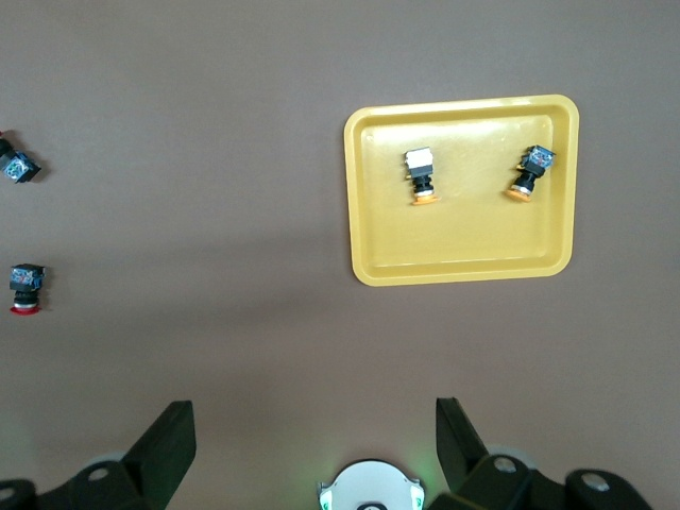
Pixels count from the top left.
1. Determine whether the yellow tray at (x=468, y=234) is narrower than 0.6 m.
yes
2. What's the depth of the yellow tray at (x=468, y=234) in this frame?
64.1 cm
